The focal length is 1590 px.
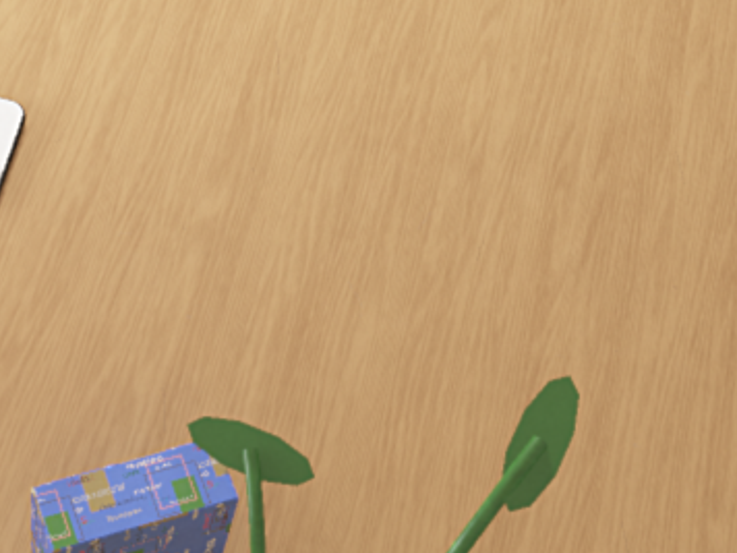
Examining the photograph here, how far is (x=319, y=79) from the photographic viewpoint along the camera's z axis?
924 mm

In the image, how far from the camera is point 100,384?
2.620ft

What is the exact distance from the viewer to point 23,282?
32.29 inches

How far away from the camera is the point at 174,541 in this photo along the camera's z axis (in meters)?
0.72

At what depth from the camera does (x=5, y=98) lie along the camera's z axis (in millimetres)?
878

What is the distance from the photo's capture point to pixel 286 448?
0.40 meters

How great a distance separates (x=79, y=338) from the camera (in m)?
0.81

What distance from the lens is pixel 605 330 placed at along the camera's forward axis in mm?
871
